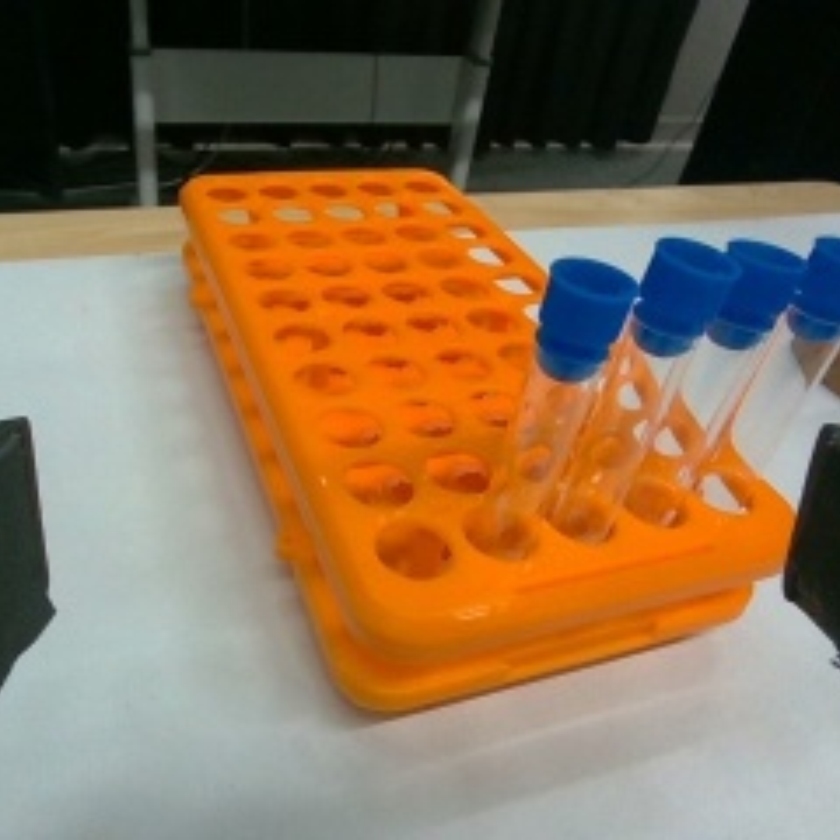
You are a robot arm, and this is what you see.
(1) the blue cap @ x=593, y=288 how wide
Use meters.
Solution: 0.015 m
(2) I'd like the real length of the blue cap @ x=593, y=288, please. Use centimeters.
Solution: 2.3 cm
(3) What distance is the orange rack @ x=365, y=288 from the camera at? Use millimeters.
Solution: 268 mm
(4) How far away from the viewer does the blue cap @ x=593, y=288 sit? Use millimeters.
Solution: 142 mm
